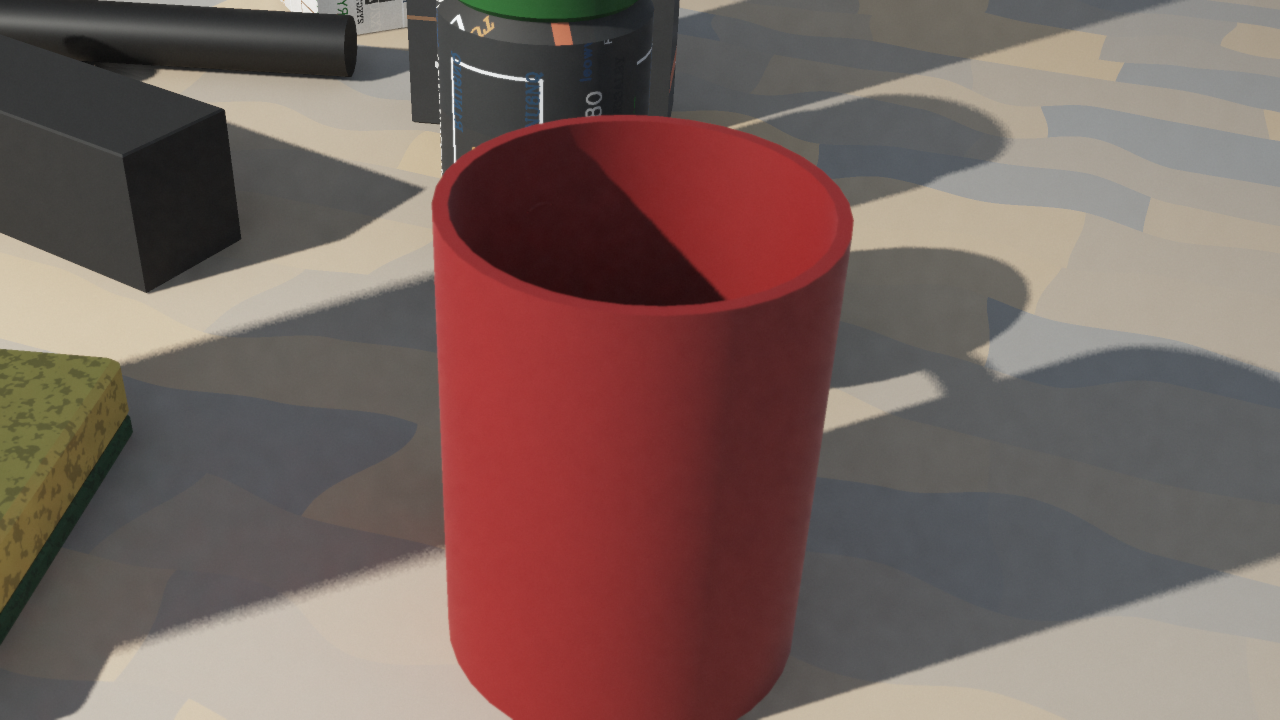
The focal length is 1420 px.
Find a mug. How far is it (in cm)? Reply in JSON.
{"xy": [631, 416], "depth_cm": 25.2}
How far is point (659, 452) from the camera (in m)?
0.26
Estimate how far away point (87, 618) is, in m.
0.33
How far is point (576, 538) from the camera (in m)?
0.27
